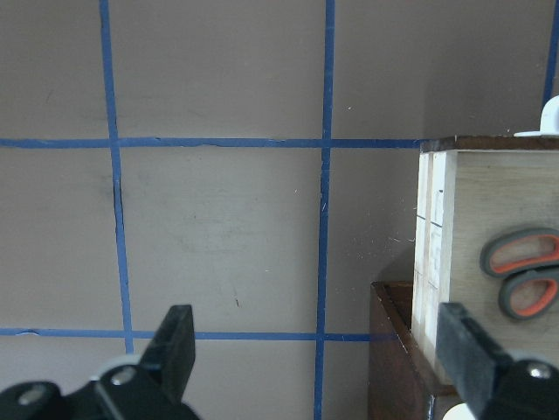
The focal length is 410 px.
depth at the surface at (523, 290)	35 centimetres
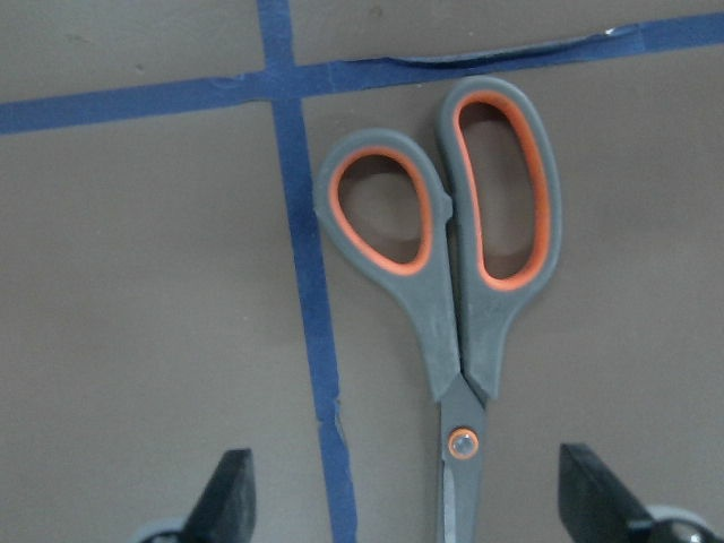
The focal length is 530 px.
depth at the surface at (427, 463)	19 centimetres
